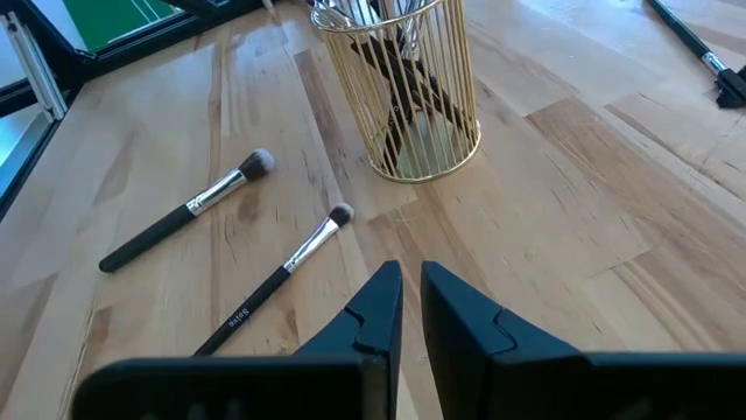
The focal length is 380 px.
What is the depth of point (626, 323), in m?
0.156
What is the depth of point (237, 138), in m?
0.345
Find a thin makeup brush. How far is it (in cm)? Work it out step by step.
Position in the image: (258, 165)
Opposite edges: (106, 272), (270, 155)
Size in the image = sqrt((270 - 106)**2 + (272 - 155)**2) = 201 px
Physical size ~ 14.2 cm
Depth = focal length * physical size / size in the image = 380 * 14.2 / 201 = 26.8 cm
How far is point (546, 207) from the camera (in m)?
0.205
